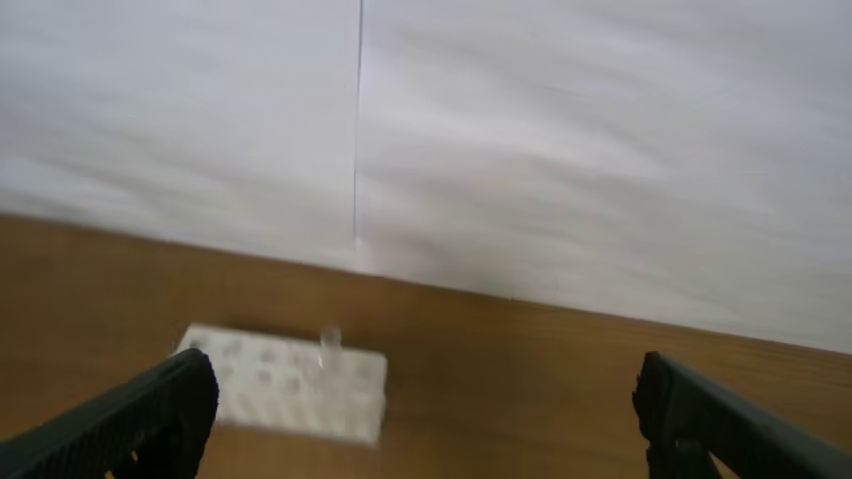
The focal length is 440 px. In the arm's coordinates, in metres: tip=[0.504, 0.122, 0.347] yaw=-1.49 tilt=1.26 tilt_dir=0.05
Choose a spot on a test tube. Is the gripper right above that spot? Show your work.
Test tube: at (330, 342)
Spot straight below the gripper: below the image
Error right in the image ~ -0.058 m
Error up in the image ~ 0.155 m
Image right, in the arm's axes = (cos(yaw), sin(yaw)) = (cos(-1.49), sin(-1.49)) = (0.081, -0.997)
Image up, in the arm's axes = (-sin(yaw), cos(yaw)) = (0.997, 0.081)
Move = error right * image right + error up * image up = -0.058 * (0.081, -0.997) + 0.155 * (0.997, 0.081) = (0.150, 0.070) m
Target = tip + move = (0.504, 0.122) + (0.150, 0.070) = (0.654, 0.192) m
Distance to move = sqrt(0.150**2 + 0.070**2) = 0.166 m
Lined up (within 0.02 m)? 0.166 >= 0.02, so no
